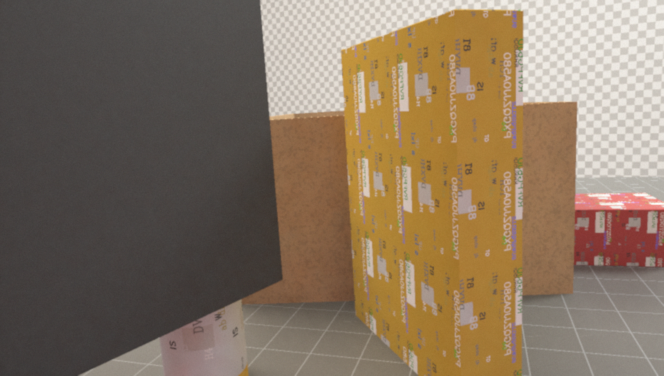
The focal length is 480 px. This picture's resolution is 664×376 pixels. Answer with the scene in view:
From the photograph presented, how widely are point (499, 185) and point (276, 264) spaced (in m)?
0.180

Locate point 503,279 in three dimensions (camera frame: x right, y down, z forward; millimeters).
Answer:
(124, 66, 349)

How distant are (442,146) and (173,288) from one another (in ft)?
0.667

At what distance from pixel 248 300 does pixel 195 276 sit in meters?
0.276

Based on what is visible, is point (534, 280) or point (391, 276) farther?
point (534, 280)

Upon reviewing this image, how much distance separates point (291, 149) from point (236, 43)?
0.221 m

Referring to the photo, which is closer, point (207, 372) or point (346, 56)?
point (207, 372)

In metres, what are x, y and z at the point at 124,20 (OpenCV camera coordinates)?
(-0.118, -0.095, 0.273)

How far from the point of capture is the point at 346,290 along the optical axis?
0.576 meters

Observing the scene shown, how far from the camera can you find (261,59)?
0.359 m

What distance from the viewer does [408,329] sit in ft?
1.373

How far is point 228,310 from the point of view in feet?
1.275

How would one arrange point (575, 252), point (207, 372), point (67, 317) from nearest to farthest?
point (67, 317) < point (207, 372) < point (575, 252)

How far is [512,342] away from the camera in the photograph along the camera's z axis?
14.20 inches

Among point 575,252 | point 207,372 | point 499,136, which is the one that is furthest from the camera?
point 575,252

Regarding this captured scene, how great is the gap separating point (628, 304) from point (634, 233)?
142 millimetres

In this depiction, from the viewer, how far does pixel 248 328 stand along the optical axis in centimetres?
52.1

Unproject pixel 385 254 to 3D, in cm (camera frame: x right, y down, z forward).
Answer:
(4.9, 6.2, 44.4)

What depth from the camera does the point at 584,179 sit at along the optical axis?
127.5cm

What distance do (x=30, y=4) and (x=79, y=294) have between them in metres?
0.149

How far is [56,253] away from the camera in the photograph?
0.250 m

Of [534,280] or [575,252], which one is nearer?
[534,280]

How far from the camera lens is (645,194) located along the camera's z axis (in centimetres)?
70.1
